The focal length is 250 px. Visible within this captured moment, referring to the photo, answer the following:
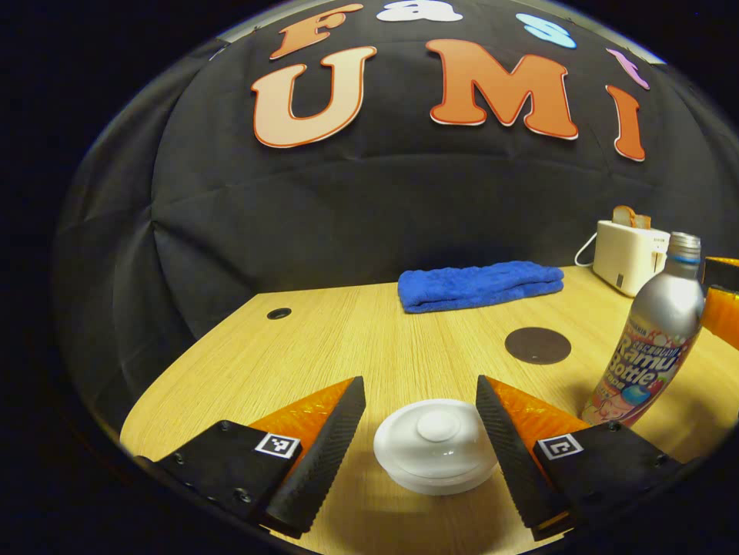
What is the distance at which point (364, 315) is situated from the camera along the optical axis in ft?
1.59

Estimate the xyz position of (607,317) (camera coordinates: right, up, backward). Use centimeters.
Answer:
(42.3, -8.3, -28.1)

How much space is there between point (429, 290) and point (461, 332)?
0.461 ft

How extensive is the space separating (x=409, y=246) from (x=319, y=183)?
26.0 cm

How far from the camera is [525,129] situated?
1.183ft

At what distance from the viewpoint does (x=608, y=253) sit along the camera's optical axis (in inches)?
14.72

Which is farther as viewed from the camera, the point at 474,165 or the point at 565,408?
the point at 474,165

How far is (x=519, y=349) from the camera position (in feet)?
0.94

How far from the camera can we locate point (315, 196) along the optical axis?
1.677 ft

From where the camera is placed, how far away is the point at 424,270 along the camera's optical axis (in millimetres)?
582

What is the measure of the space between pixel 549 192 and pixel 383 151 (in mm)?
392

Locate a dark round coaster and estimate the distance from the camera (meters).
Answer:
[537, 344], 0.284 meters

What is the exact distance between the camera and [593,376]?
182 mm

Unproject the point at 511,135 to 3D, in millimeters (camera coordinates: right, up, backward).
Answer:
(282, 355, -379)

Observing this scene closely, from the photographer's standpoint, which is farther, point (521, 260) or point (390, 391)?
point (521, 260)

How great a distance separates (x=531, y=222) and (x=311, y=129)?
559 millimetres

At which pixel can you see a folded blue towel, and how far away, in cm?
(479, 284), 47.8 cm

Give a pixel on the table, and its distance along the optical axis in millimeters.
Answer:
(355, 339), 396 millimeters

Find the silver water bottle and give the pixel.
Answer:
(651, 347)

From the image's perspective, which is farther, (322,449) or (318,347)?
(318,347)

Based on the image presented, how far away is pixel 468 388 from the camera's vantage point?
24.1 centimetres

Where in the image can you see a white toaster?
(630, 245)
